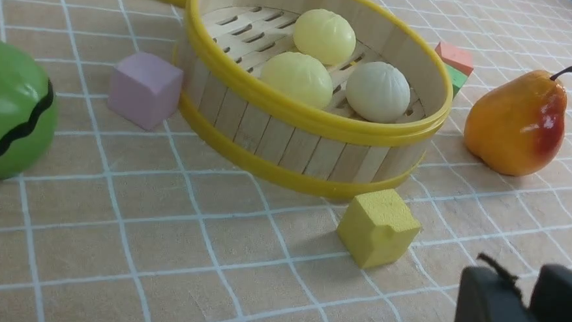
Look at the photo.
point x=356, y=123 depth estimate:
38.2 centimeters
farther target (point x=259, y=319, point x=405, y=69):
point x=405, y=69
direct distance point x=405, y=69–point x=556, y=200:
17.7 centimeters
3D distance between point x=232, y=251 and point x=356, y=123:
11.4 centimeters
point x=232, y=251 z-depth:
35.1 centimeters
